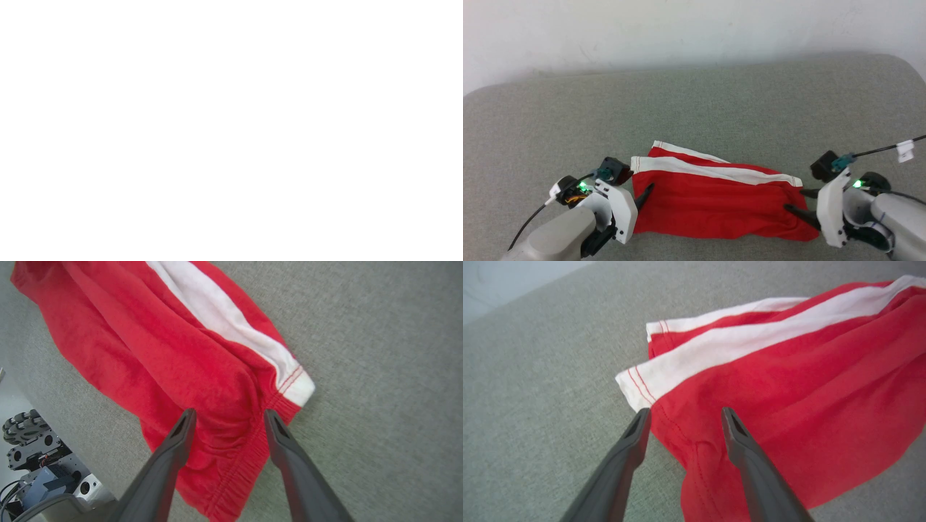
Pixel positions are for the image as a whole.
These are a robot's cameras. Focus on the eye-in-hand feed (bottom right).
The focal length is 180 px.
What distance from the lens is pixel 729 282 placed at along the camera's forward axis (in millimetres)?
197

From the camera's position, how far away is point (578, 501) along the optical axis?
5.3 cm

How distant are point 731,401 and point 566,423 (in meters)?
0.132

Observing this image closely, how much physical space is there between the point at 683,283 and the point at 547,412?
0.187m

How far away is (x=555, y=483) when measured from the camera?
0.125 meters

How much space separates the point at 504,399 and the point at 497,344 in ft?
0.265

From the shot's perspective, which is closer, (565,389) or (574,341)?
(565,389)

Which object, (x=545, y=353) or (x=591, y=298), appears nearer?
(x=545, y=353)

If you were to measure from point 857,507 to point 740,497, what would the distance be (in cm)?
9.5

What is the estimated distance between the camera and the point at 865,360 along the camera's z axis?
5.68 inches

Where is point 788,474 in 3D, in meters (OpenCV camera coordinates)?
(0.066, 0.061, 0.122)

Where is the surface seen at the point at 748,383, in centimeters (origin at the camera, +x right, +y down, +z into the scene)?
(4.3, -0.2, 13.9)

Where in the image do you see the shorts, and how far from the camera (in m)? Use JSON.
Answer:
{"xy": [789, 381], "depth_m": 0.140}

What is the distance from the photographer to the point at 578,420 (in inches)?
5.58

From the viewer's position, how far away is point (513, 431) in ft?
0.460

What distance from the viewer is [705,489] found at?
115mm

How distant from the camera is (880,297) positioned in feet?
0.547

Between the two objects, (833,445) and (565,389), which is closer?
(833,445)
